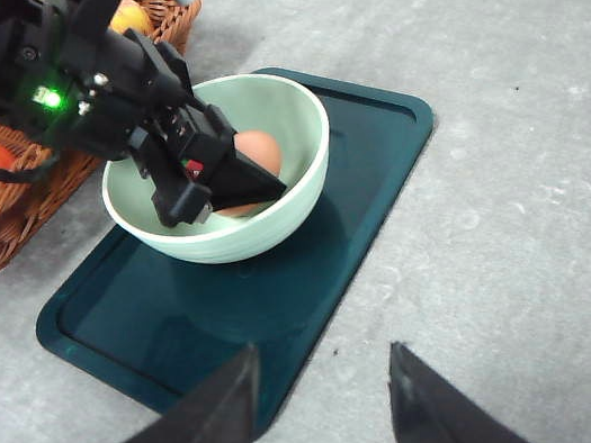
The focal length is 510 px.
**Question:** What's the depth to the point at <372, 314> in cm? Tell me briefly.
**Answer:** 28.4 centimetres or so.

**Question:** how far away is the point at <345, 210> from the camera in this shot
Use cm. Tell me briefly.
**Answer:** Depth: 32.7 centimetres.

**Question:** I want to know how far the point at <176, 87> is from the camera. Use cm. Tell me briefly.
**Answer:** Roughly 25.2 centimetres.

